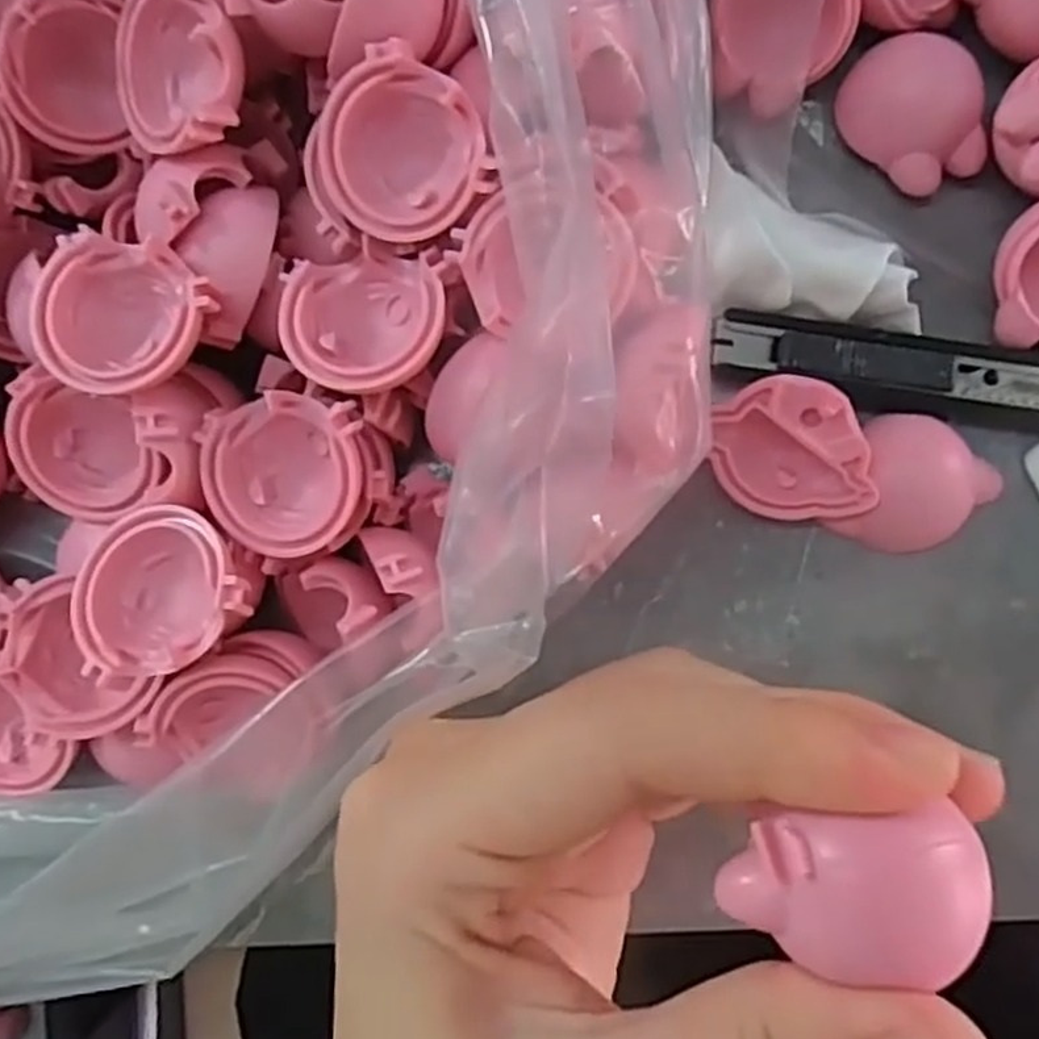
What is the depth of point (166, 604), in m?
0.154
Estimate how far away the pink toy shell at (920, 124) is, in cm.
19.1
